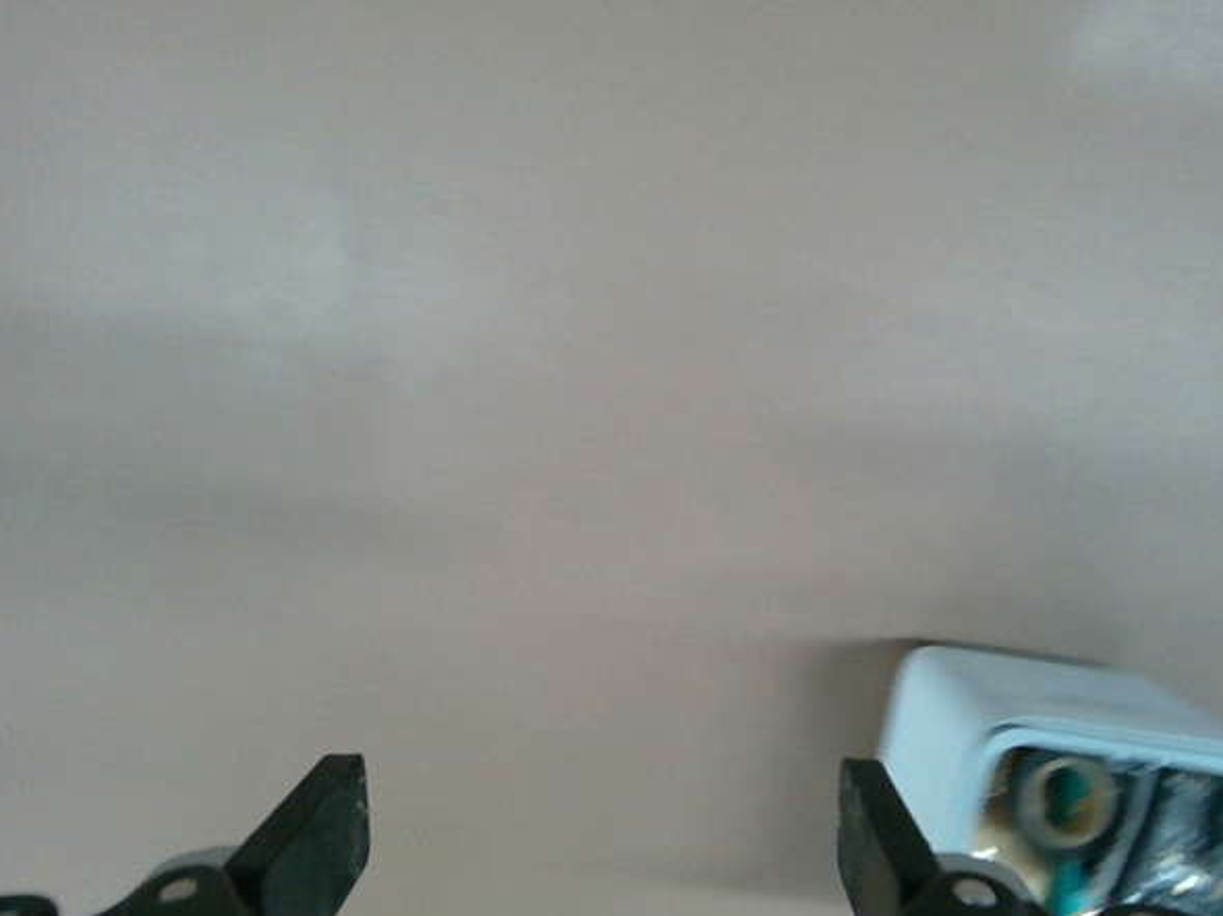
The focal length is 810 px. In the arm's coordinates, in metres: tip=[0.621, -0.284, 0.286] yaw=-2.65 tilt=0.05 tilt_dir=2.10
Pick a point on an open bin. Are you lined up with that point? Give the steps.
Open bin: at (1093, 800)
Spot straight below the gripper: (634, 547)
Offset right in the image ≈ 0.207 m
Offset up in the image ≈ -0.101 m
Image right, in the arm's axes = (cos(yaw), sin(yaw)) = (cos(-2.65), sin(-2.65)) = (-0.882, -0.472)
Image up, in the arm's axes = (-sin(yaw), cos(yaw)) = (0.472, -0.882)
Move = offset right · image right + offset up · image up = 0.207 · (-0.882, -0.472) + (-0.101) · (0.472, -0.882) = (-0.230, -0.009) m
New position = tip + move = (0.621, -0.284) + (-0.230, -0.009) = (0.391, -0.293) m
Length of the move = √((-0.230)² + (-0.009)²) = 0.230 m
Lined up (within 0.02 m)? 0.230 ≥ 0.02, so no
